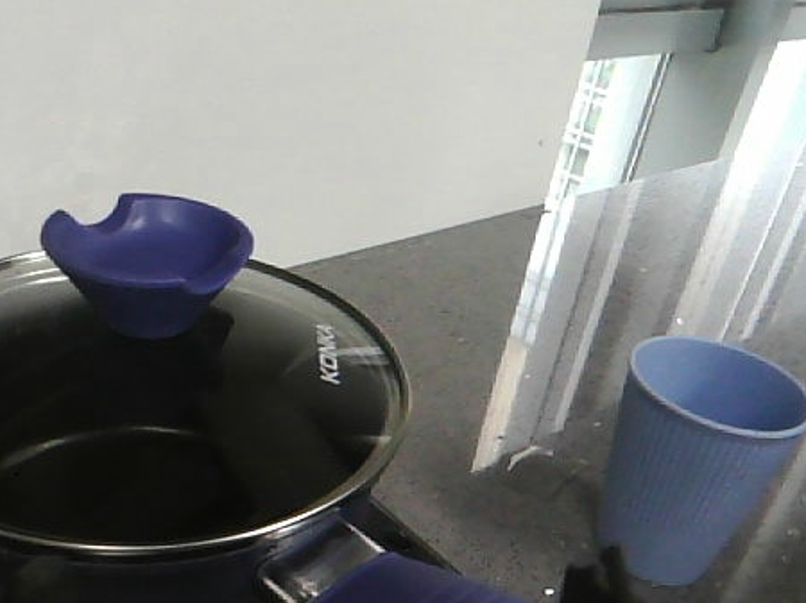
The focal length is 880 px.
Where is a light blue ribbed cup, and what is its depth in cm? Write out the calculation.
Location: (699, 484)
Edge pixels: (676, 584), (732, 345)
Apparent size = √((732 − 676)² + (584 − 345)²) = 245 px
True size ≈ 12.0 cm
Depth = focal length × true size / apparent size = 880 × 12.0 / 245 = 43.1 cm
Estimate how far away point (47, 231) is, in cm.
25.2
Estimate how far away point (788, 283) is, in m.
0.78
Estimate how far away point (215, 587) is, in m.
0.23
